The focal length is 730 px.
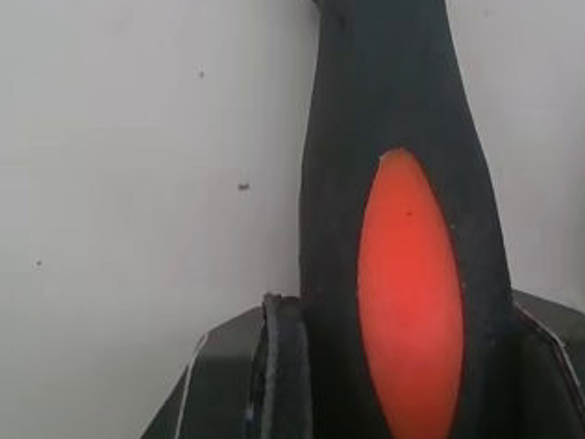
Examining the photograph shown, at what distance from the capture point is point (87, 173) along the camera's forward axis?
0.114m

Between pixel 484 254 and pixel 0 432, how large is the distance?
6.8 cm

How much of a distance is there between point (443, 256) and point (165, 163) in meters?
0.048

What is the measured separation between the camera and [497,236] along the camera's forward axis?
0.087m

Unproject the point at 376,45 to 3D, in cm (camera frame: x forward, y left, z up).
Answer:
(9.6, -1.1, 2.2)

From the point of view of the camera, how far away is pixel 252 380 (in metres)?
0.070

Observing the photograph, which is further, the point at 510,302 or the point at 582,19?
the point at 582,19

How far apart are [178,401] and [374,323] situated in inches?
0.95

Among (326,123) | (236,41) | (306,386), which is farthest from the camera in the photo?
(236,41)

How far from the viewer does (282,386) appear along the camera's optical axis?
71 mm

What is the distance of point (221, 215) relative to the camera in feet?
0.355

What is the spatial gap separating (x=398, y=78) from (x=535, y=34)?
3.3 cm

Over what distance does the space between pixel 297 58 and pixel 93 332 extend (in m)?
0.051

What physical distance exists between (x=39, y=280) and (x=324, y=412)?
1.97 inches

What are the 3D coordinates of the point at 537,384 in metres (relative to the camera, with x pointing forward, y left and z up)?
(0.074, -0.025, -0.017)

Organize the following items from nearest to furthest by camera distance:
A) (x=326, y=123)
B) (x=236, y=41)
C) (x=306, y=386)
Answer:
(x=306, y=386) < (x=326, y=123) < (x=236, y=41)

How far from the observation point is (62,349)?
104mm

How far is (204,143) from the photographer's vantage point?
0.113 meters

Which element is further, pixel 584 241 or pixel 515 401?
pixel 584 241

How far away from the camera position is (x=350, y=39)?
3.85 inches

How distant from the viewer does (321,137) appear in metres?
0.096

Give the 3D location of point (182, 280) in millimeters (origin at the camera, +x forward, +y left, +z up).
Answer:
(105, 16, -9)

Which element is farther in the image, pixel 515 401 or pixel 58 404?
pixel 58 404
